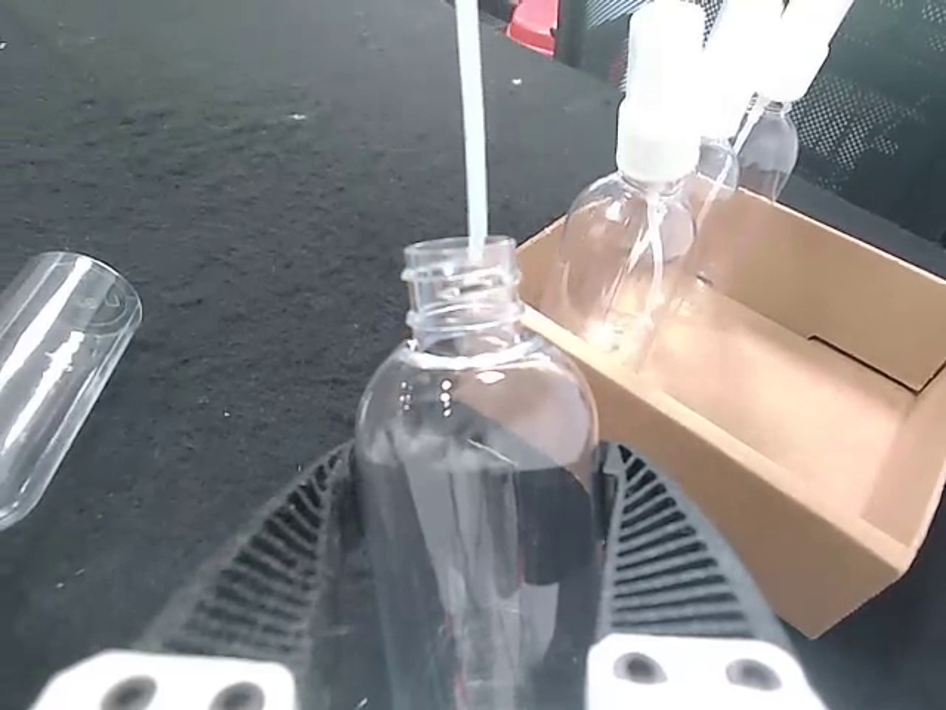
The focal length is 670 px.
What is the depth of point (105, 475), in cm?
21.9
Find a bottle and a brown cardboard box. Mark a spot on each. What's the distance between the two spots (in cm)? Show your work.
Bottle: at (478, 428), depth ≈ 10.5 cm
Brown cardboard box: at (787, 395), depth ≈ 27.4 cm
Gap in the image plane ≈ 13.0 cm
Depth gap = 27.4 - 10.5 = 16.9 cm
Straight-line distance = sqrt(gap in the image plane^2 + depth gap^2) = sqrt(13.0^2 + 16.9^2) = 21.3 cm
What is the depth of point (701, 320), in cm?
30.0
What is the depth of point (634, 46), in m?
0.168
